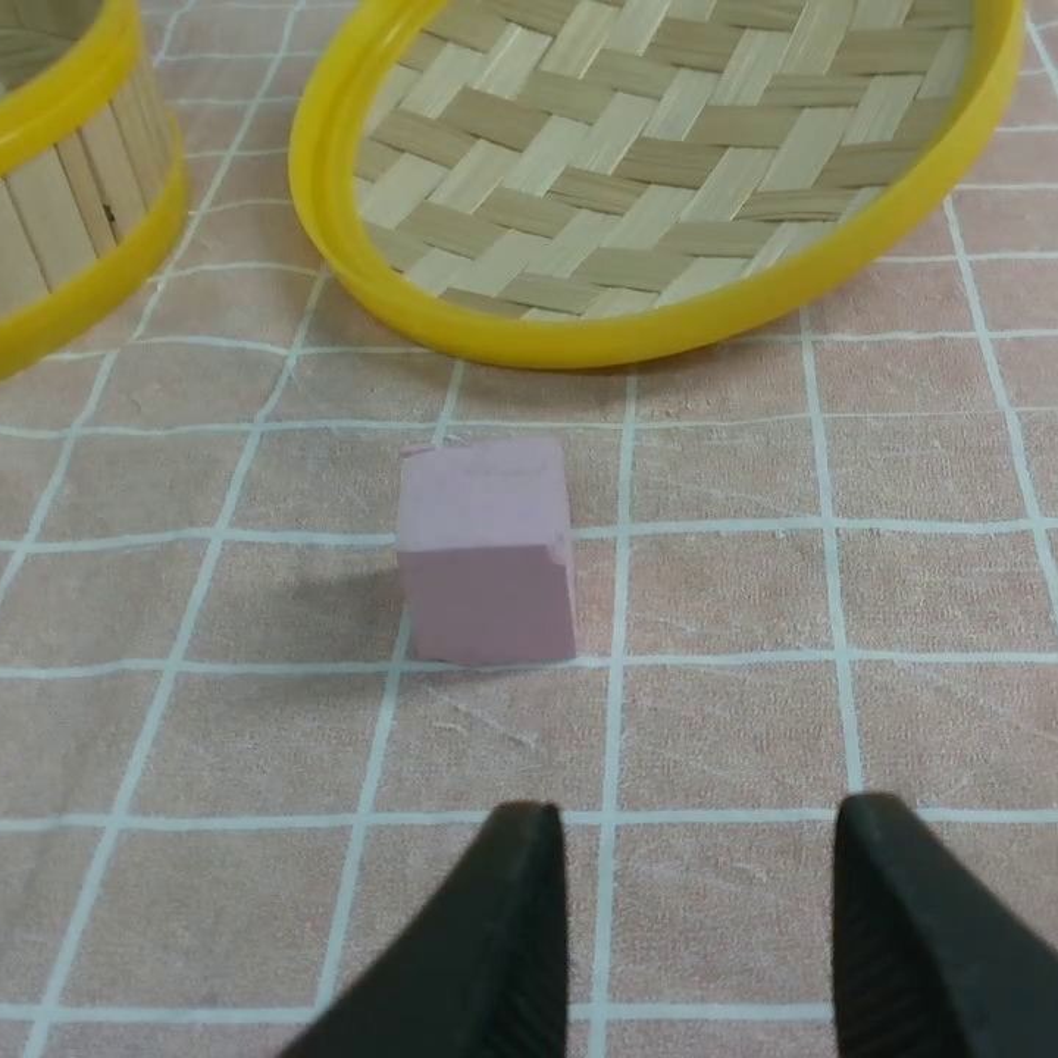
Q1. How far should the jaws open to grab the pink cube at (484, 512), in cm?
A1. 3.4 cm.

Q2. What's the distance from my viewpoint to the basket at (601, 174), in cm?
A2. 41.3 cm.

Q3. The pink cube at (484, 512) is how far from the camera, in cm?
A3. 26.8 cm.

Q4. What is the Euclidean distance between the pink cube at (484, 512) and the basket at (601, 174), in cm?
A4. 18.2 cm.

